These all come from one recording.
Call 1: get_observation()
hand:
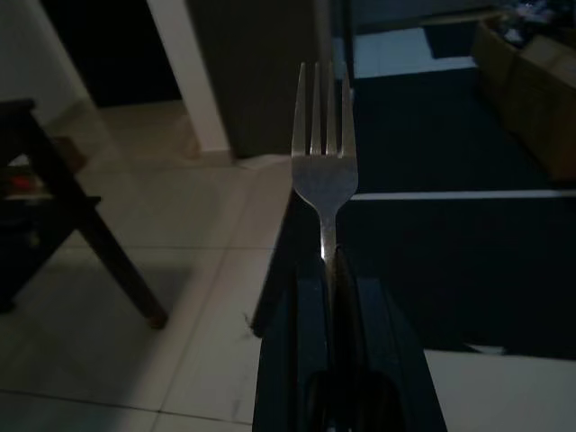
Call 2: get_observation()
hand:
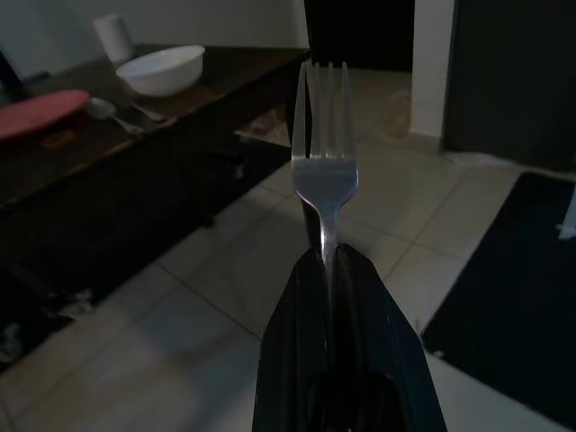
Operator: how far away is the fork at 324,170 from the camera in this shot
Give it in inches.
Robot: 5.0 in.
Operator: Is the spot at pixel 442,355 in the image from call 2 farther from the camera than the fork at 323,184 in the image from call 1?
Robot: Yes.
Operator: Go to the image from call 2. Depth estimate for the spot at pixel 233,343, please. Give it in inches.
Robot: 37.8 in.
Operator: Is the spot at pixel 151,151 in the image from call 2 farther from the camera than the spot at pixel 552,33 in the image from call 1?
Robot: No.
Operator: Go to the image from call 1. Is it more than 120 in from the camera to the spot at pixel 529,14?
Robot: No.
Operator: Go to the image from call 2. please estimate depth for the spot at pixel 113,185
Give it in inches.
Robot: 17.6 in.
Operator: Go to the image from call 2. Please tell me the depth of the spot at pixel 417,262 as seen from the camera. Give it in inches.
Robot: 41.1 in.
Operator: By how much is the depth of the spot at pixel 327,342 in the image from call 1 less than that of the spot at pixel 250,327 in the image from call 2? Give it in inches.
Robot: 36.1 in.
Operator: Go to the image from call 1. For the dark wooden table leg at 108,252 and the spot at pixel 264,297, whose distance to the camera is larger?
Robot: The spot at pixel 264,297.
